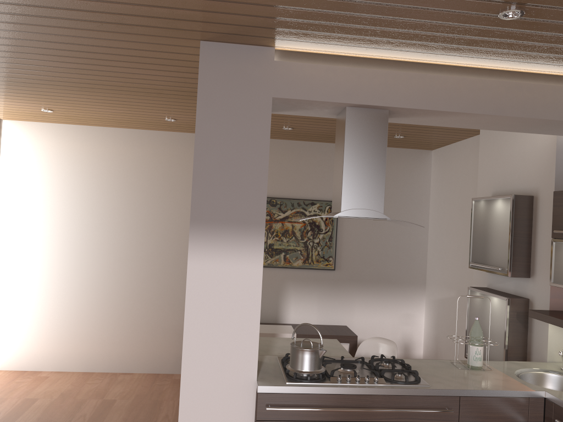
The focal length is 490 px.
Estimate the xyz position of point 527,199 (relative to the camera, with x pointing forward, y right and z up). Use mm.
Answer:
(3550, 1791, 82)

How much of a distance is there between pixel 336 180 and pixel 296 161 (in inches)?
109

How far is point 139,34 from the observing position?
100 inches

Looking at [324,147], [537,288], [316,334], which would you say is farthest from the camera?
[324,147]

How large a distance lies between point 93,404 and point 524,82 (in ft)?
14.2

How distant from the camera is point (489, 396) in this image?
105 inches

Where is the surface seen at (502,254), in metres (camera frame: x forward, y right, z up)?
(3.63, 1.65, -0.32)

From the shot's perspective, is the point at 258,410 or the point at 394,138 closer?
the point at 258,410

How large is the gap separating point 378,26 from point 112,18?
4.20ft

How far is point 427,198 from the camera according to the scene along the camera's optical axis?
227 inches

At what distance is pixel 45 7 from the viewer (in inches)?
89.5

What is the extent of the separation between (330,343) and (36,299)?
10.8 ft

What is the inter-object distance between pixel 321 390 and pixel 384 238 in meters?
3.36

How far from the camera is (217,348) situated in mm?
2583

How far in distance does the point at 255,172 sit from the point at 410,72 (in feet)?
3.39

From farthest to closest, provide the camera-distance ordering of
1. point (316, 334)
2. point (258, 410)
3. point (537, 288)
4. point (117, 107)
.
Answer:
point (316, 334), point (117, 107), point (537, 288), point (258, 410)

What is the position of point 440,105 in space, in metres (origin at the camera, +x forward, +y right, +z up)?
(2.73, 0.89, 0.59)

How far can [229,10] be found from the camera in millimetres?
2203

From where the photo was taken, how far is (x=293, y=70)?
2.65 metres

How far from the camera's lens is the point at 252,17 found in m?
2.27

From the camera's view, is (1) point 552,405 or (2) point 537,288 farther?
(2) point 537,288

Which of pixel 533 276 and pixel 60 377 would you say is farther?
pixel 60 377

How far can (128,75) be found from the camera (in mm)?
3325
